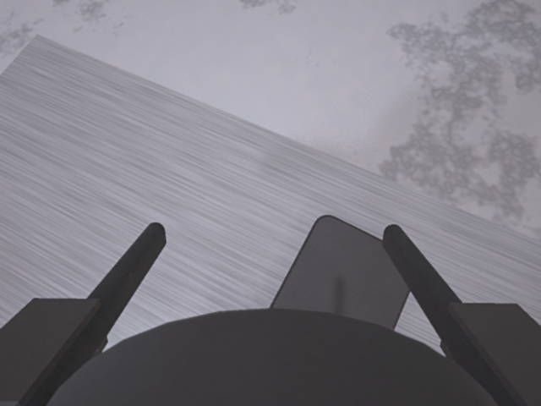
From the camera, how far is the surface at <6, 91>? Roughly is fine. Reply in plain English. Close to 28 centimeters.
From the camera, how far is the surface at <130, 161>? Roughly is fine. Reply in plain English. Close to 26 centimeters.
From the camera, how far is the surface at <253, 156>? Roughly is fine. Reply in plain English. Close to 25 centimeters.
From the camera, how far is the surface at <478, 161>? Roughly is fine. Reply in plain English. Close to 24 centimeters.
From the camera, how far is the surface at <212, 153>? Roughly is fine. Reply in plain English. Close to 25 centimeters.
